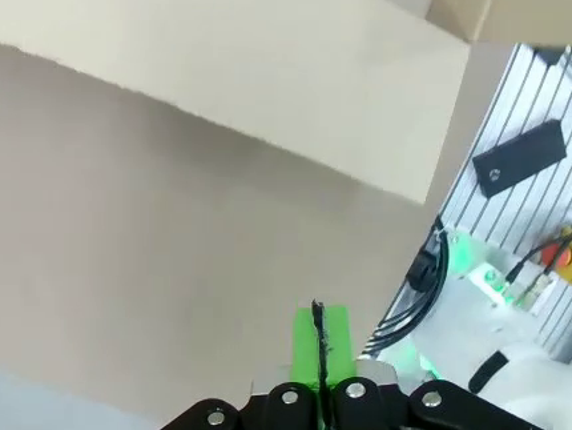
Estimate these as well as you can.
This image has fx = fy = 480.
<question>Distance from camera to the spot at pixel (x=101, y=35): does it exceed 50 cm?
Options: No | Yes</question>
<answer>No</answer>
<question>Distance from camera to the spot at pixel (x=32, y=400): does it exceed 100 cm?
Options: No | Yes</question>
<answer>Yes</answer>
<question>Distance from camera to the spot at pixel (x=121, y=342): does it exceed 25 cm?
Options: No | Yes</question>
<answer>Yes</answer>
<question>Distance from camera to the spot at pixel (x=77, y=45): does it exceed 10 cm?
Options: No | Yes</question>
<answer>Yes</answer>
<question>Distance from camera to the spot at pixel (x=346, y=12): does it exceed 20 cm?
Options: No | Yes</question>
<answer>Yes</answer>
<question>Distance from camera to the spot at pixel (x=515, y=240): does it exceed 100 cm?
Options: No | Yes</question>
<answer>No</answer>
